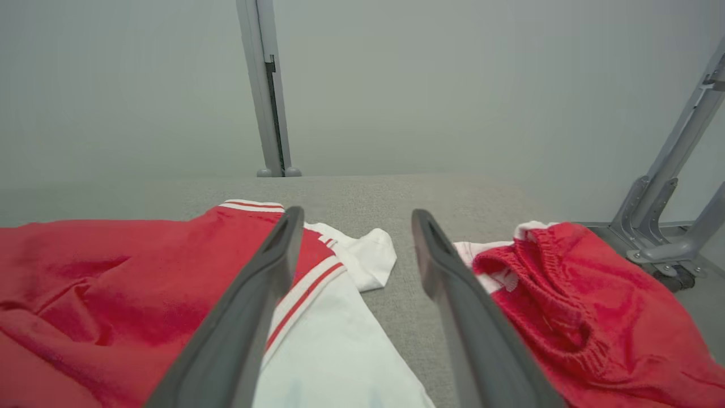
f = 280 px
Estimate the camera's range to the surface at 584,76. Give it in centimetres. 58.9 centimetres
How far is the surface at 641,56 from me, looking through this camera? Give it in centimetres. 56.5 centimetres
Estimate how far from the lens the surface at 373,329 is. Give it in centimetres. 19.3 centimetres
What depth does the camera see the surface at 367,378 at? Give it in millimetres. 169 millimetres
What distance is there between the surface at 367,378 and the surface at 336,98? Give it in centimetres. 56.9 centimetres
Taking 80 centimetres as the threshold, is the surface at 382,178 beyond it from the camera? no
